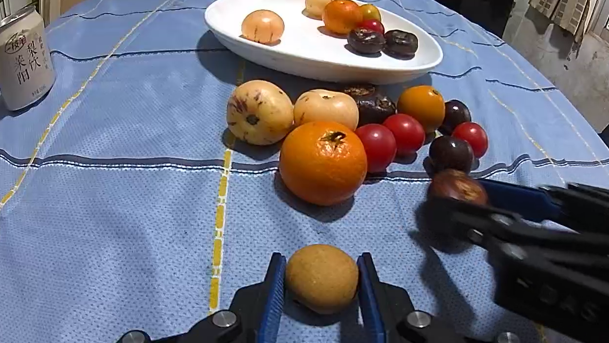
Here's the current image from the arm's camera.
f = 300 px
**How far off is the white plate from whoever took this picture?**
20.0 cm

**The round tan-brown fruit at 320,273 less wide than 6 cm? Reply YES or NO.**
YES

**If I drew a straight line from the round tan-brown fruit at 320,273 to the blue cloth at 74,231, how long would it be?**
13.2 cm

**please estimate depth for the blue cloth**
12.1 cm

